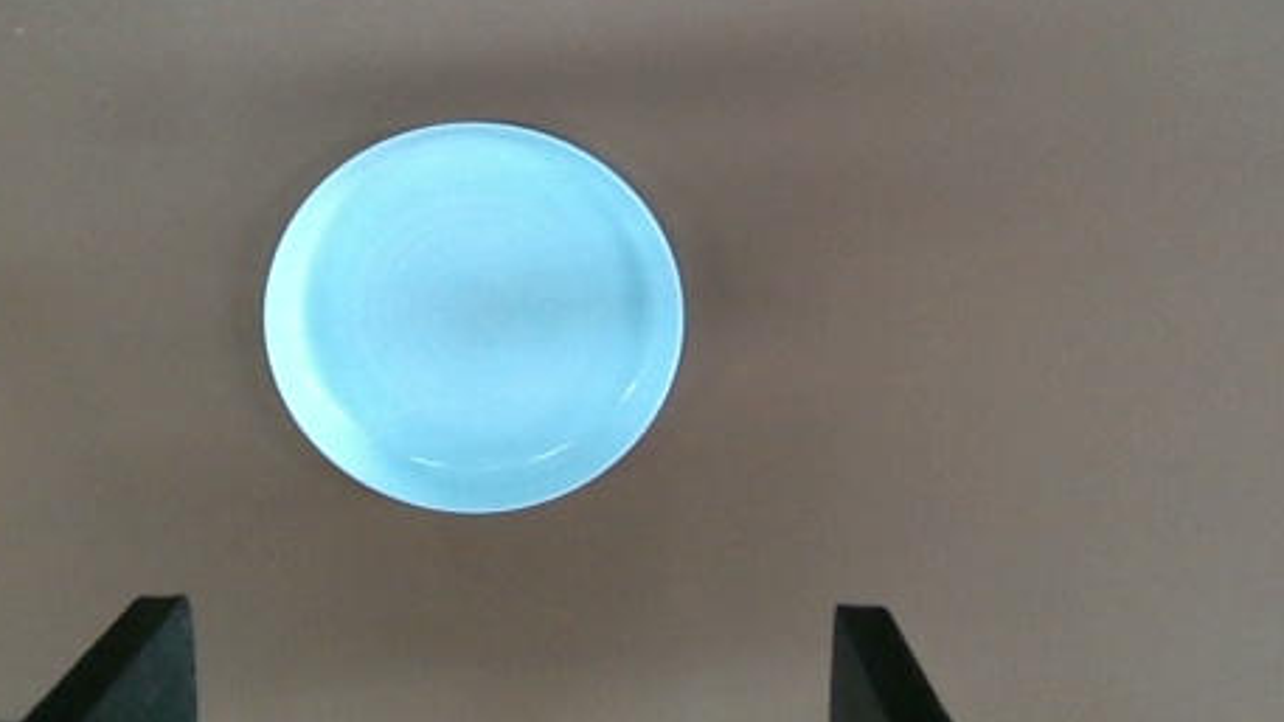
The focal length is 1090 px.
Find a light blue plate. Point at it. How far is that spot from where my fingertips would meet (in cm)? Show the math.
Where the fingertips would meet: pixel (525, 631), depth ≈ 16.4 cm
Light blue plate: pixel (473, 293), depth ≈ 49.6 cm
Forward = object depth − fingertip depth = 49.6 − 16.4 = 33.2 cm
Right of the fingertips ≈ -4.5 cm
Down from the fingertips ≈ -3.3 cm
Total distance = √(forward² + right² + down²) = √(33.2² + (-4.5)² + (-3.3)²) = 33.7 cm
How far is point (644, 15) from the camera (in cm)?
47.1
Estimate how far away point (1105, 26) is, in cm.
48.8
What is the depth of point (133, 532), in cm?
51.8
